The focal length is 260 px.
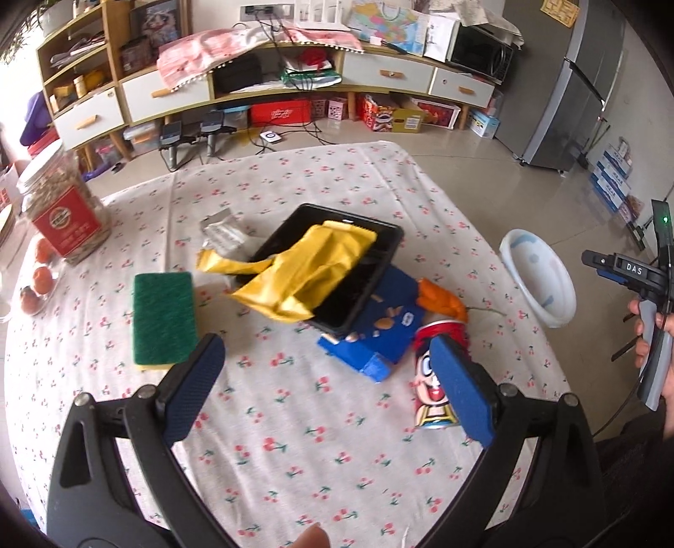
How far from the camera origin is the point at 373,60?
2.808 ft

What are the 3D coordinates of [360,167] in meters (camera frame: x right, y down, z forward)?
(0.051, -0.148, 0.370)

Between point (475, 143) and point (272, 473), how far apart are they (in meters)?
1.685

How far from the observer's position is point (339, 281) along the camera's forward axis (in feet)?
0.663

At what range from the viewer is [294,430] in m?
0.178

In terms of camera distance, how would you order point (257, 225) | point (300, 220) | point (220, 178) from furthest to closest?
point (220, 178)
point (257, 225)
point (300, 220)

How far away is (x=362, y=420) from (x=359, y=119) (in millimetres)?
1310

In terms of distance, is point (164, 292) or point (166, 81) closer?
point (164, 292)

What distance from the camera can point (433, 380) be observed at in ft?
0.553

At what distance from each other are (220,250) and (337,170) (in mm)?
215

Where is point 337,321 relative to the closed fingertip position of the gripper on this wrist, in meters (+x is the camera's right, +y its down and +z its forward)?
(0.008, 0.005, 0.048)

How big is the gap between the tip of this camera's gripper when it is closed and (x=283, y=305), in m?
0.055

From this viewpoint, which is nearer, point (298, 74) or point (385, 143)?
point (385, 143)

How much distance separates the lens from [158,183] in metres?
0.318

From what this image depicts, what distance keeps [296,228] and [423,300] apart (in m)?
0.145

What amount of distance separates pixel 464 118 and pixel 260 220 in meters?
1.580

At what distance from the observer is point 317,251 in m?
0.209

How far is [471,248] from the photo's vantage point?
12.14 inches

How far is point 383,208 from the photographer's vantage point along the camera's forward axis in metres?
0.325

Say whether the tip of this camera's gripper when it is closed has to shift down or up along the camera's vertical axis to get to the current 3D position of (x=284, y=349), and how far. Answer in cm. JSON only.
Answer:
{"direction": "down", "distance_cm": 3.9}

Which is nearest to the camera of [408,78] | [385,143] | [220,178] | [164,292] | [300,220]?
[164,292]

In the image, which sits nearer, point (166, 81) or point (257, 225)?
point (257, 225)

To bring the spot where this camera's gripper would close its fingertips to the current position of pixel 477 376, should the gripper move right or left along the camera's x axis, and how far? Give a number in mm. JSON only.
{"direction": "right", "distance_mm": 54}

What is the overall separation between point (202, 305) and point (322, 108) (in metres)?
1.198

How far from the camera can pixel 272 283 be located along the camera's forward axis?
0.187 metres

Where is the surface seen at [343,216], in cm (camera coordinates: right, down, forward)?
(1.6, -4.8, 24.8)

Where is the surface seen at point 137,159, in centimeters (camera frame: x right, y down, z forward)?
(-87.9, -49.4, 89.5)
